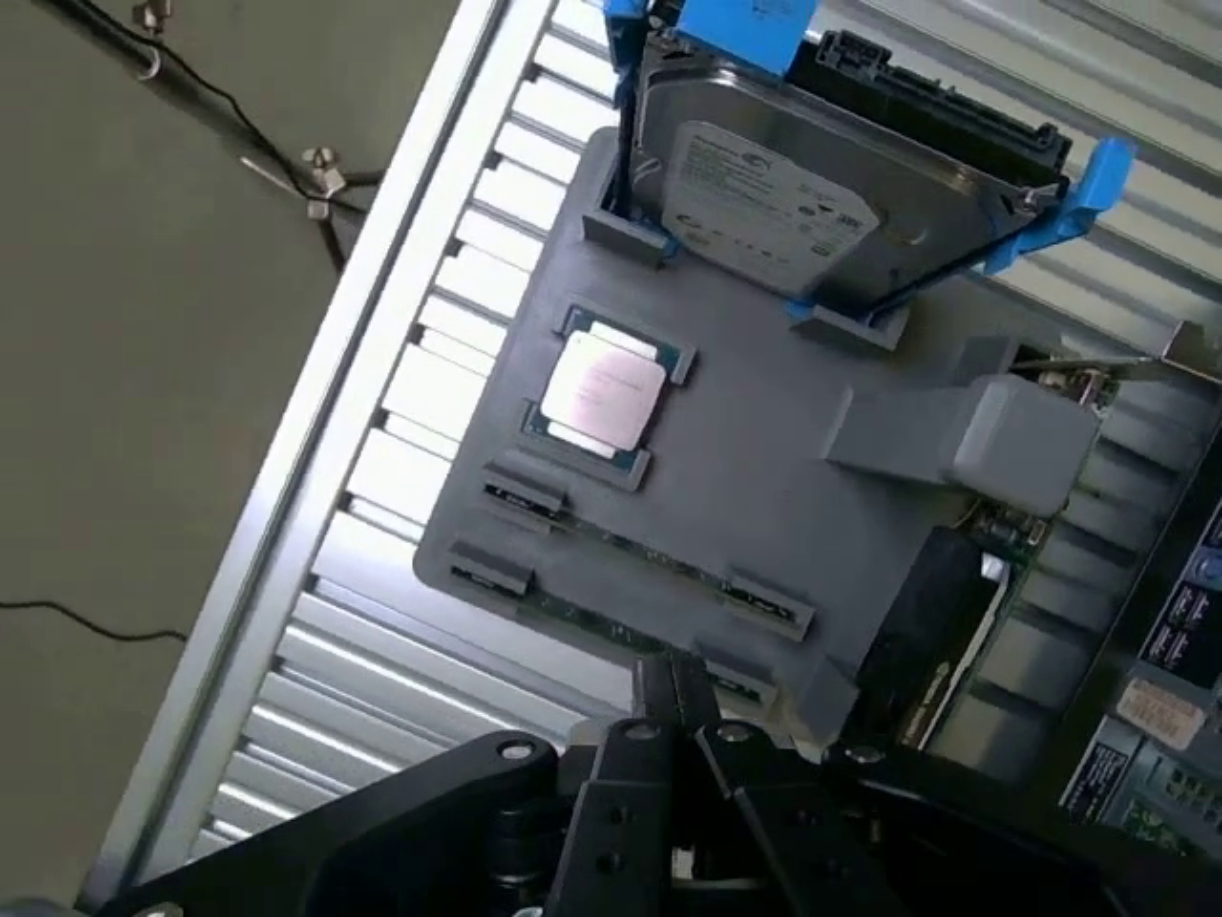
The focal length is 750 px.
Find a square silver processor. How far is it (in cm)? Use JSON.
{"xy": [604, 386], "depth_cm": 30.2}
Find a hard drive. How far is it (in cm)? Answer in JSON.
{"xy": [850, 182], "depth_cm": 18.8}
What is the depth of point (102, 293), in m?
1.12
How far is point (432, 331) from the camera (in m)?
0.33
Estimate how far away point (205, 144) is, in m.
1.09
